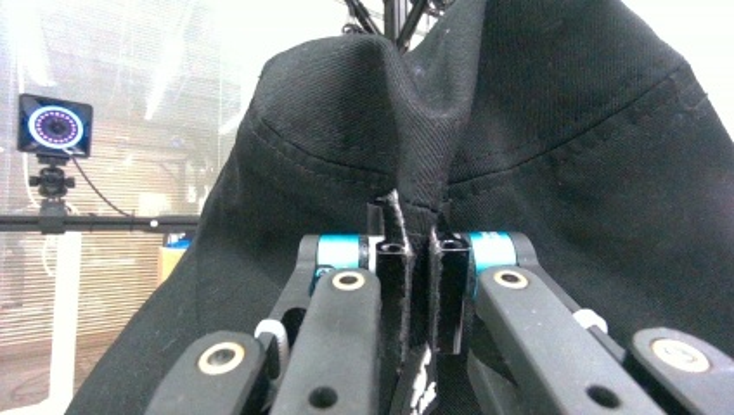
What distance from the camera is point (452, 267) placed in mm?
87

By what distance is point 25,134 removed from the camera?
806 millimetres

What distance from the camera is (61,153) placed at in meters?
0.85

